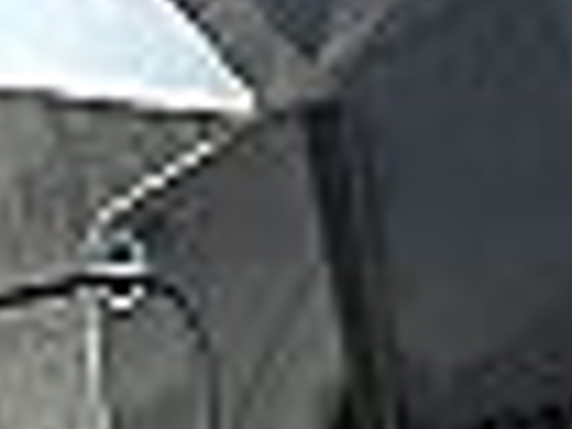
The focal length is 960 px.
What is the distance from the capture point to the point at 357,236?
623 millimetres

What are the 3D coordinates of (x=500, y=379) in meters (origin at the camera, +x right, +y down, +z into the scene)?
(0.123, 0.094, 0.539)

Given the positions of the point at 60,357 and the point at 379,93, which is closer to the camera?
the point at 379,93

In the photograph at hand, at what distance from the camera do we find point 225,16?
101.5cm

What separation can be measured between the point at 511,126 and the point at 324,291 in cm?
15.5

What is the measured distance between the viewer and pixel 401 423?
0.579m

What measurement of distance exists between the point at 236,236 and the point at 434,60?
7.03 inches

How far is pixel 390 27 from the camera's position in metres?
0.901

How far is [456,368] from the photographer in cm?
56.1

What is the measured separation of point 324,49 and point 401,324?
43.0cm

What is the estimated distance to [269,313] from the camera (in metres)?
0.632

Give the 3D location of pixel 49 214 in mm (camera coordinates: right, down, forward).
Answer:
(-286, -2, 1236)

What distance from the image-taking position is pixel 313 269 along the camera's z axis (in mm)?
611

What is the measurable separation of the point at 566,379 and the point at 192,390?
0.883ft

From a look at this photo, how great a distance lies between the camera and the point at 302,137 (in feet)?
2.079

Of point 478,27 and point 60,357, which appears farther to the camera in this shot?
point 60,357

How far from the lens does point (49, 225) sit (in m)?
1.237

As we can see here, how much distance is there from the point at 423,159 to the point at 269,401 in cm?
18.3

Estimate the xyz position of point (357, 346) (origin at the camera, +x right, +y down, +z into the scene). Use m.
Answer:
(0.045, 0.081, 0.593)

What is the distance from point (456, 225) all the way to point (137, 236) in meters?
0.249
